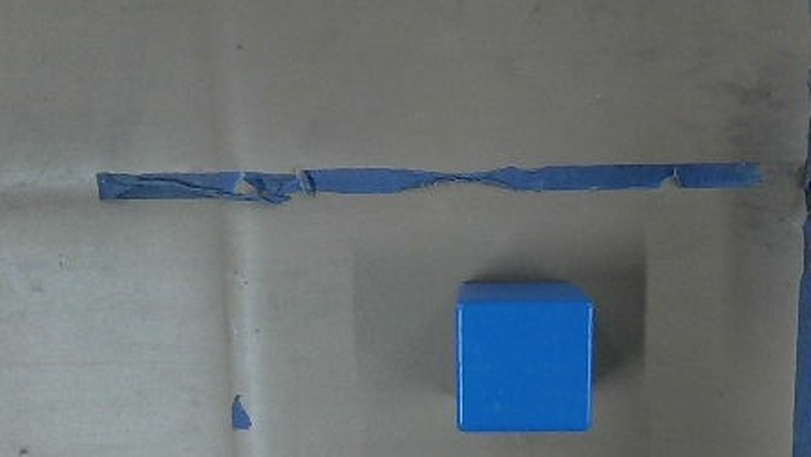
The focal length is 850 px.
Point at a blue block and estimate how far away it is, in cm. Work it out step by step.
Pixel: (523, 333)
Edge pixels: (525, 284), (525, 430)
Span in the image = 430 - 284 = 146 px
Actual span ≈ 5.6 cm
Depth = focal length × actual span / span in the image = 850 × 5.6 / 146 = 32.6 cm
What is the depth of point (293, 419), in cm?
35.7
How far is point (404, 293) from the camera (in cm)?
34.9
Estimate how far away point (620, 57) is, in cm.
33.5
